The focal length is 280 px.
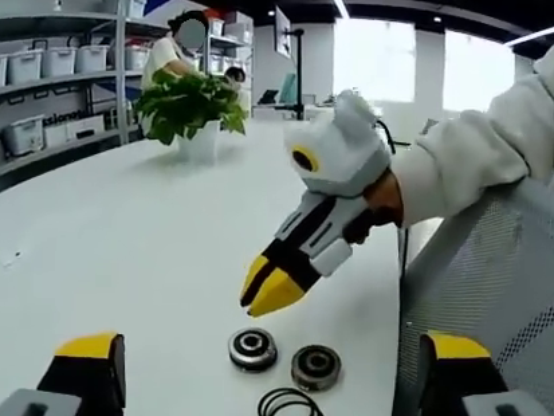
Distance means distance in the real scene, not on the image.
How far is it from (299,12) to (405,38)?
216.5 cm

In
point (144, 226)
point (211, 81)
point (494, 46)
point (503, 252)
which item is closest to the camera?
point (503, 252)

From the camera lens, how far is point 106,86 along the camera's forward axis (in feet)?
7.294

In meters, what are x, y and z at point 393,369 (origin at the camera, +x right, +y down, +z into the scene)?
(0.107, 0.150, 0.218)

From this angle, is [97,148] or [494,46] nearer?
[97,148]

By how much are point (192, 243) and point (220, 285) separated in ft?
0.380

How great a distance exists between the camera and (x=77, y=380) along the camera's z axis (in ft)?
0.205

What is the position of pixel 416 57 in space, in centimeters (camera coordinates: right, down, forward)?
(256.2, -281.1, 428.6)

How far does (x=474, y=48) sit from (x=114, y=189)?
587.3 cm

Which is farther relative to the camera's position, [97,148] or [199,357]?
[97,148]

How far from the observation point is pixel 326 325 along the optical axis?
0.277m

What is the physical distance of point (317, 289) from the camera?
33.4cm

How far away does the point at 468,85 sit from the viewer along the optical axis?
4.019 m

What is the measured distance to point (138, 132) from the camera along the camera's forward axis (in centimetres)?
243.6

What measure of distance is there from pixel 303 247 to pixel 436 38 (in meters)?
5.744

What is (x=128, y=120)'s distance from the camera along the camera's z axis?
7.544ft

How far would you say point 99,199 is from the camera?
24.11 inches

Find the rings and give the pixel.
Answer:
(293, 415)
